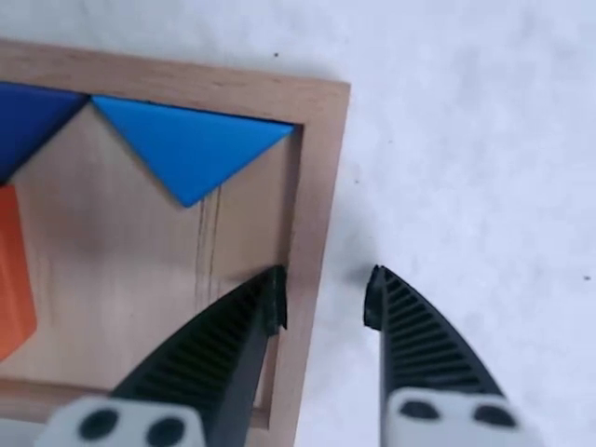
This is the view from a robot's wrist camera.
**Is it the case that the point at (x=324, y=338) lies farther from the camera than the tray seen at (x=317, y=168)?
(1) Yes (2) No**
(1) Yes

